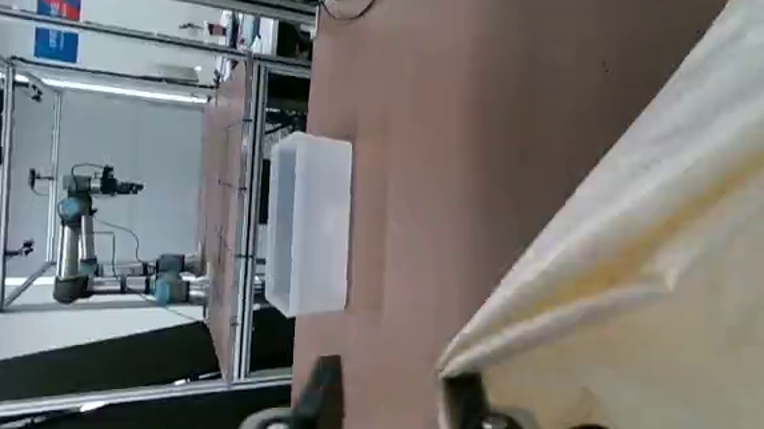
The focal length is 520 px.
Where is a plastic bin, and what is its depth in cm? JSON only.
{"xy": [310, 167], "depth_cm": 87.7}
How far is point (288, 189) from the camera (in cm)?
102.9
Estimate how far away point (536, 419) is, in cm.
16.3
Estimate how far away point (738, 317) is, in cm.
25.6
